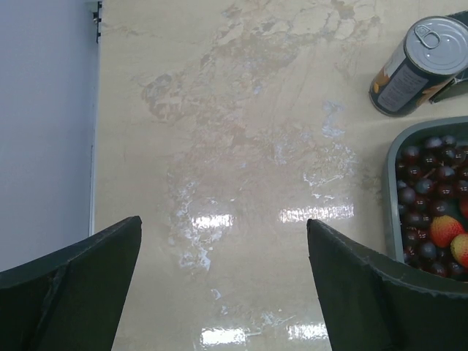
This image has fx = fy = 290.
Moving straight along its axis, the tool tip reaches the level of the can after 225 mm.
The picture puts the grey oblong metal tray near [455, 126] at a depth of 341 mm.
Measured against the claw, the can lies right.
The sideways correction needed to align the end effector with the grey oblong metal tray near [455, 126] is 272 mm right.
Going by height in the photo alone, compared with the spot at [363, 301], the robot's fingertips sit higher.
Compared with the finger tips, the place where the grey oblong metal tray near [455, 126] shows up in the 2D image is higher.
